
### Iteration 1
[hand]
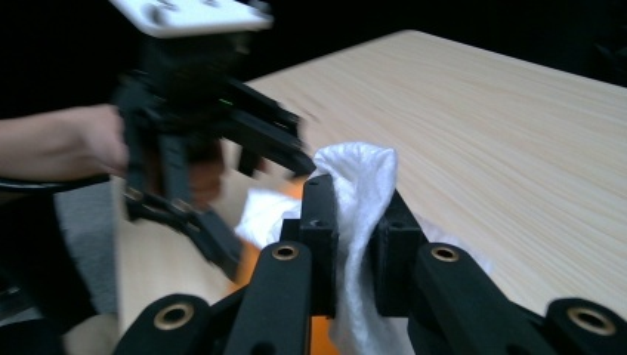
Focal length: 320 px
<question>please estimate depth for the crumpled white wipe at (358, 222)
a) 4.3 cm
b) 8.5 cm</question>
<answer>b</answer>

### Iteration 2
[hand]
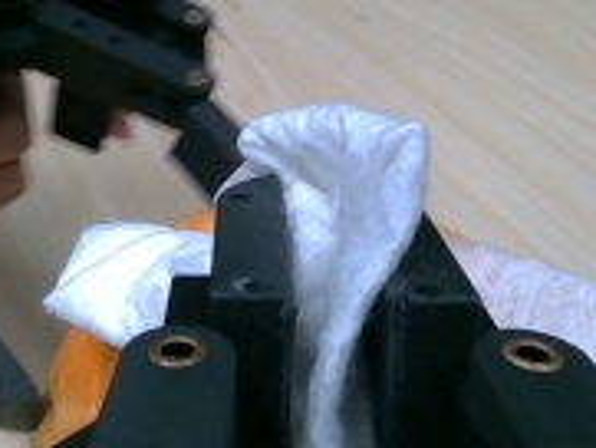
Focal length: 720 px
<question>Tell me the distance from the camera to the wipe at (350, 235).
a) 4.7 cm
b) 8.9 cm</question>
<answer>b</answer>
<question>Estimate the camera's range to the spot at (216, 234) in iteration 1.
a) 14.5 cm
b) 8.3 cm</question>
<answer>a</answer>
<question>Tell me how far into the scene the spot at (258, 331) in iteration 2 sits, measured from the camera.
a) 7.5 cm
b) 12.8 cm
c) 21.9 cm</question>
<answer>a</answer>
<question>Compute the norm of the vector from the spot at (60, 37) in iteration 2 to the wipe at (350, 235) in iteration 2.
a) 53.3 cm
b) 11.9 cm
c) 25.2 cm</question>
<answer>b</answer>
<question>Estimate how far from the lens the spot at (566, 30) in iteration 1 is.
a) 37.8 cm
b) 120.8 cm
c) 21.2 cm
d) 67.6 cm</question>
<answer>b</answer>
